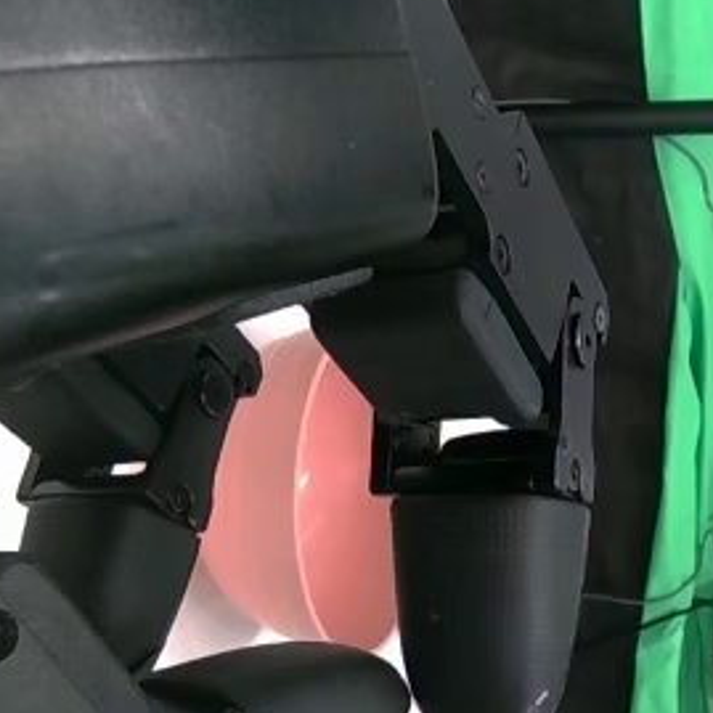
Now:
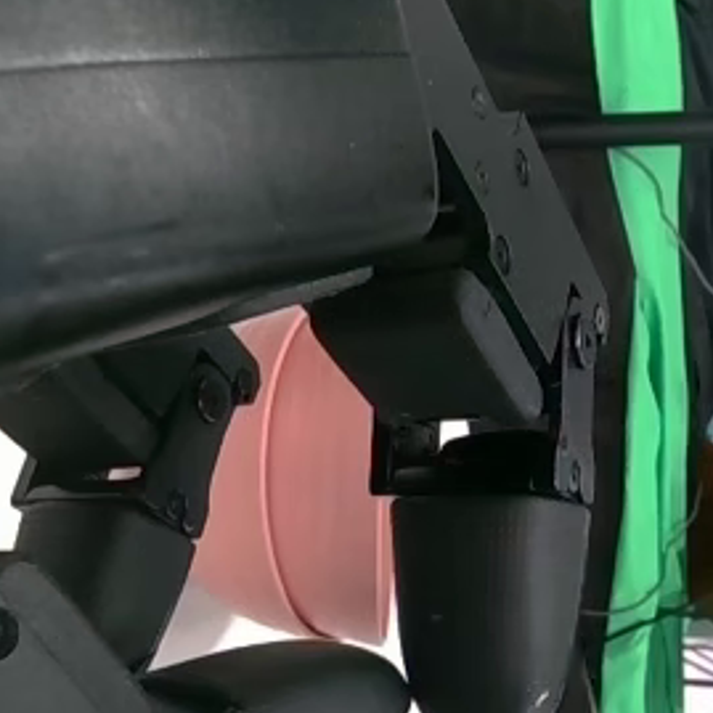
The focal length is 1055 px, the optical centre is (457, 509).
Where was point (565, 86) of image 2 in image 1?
[611, 72]
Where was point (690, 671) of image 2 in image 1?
out of view
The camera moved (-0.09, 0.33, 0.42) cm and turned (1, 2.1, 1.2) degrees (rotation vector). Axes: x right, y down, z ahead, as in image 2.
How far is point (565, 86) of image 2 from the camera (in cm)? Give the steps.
Same point in image 1: (611, 72)
Lens distortion: small
Corrected for the turn = (611, 72) rotated by (-1, -2.1, -1.2) degrees = (562, 93)
Disparity in y = 93 - 86 = 7 px, too small to triangulate
Depth ≈ 84.3 cm
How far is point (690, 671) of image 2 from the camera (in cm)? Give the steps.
Same point in image 1: out of view, so can't triangulate
Depth ≈ 124.8 cm
